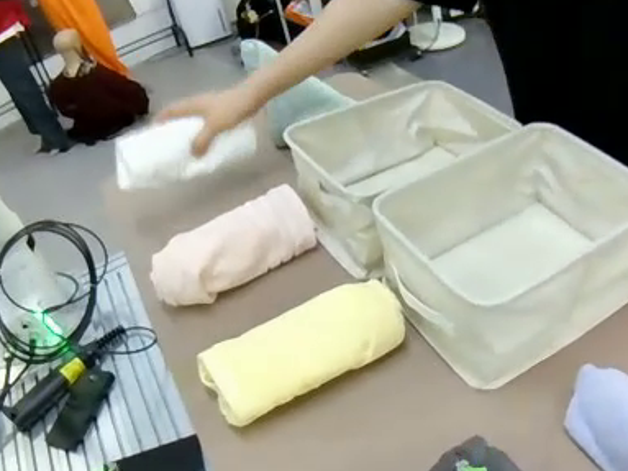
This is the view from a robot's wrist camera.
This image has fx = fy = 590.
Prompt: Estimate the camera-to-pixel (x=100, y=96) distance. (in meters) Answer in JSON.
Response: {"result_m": 3.29}

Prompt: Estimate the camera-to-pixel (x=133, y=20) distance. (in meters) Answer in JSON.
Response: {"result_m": 4.19}

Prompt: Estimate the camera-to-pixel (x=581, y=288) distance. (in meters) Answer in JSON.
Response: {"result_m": 0.57}

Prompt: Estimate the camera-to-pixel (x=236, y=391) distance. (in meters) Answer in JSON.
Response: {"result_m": 0.60}

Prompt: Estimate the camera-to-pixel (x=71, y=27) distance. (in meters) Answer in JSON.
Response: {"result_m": 3.30}

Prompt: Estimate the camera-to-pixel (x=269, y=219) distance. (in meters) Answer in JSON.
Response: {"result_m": 0.80}

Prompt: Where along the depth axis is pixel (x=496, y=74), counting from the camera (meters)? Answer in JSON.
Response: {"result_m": 3.07}

